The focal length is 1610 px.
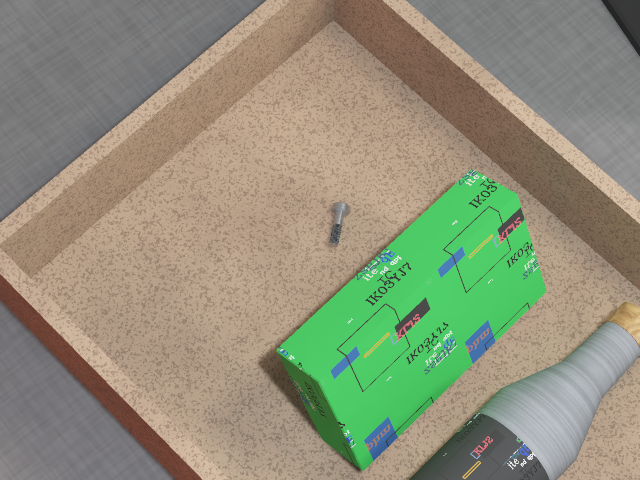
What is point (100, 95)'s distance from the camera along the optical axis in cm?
105.9

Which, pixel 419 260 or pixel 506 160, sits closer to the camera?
pixel 419 260

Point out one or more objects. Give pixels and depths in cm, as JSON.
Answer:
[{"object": "bolt", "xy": [338, 221], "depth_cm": 101.6}]

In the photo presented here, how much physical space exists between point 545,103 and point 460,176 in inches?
3.18

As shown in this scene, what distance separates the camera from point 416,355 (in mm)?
931

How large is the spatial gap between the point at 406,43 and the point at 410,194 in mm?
96

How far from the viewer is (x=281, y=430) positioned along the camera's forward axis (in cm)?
97.1

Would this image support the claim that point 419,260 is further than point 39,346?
No

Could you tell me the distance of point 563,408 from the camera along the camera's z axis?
923 mm

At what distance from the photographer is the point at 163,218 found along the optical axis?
102.3 cm

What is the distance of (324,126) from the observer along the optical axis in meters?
1.05

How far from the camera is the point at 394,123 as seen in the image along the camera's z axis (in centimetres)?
105.4

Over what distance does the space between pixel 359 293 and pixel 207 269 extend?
13.4 cm

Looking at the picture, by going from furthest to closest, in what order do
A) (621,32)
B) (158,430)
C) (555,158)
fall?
1. (621,32)
2. (555,158)
3. (158,430)

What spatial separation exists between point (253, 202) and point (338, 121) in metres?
0.08

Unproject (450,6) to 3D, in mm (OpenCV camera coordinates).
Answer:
(88, -158, 1093)

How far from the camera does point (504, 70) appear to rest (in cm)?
107.5

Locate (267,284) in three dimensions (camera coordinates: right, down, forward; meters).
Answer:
(-0.033, 0.028, 1.007)
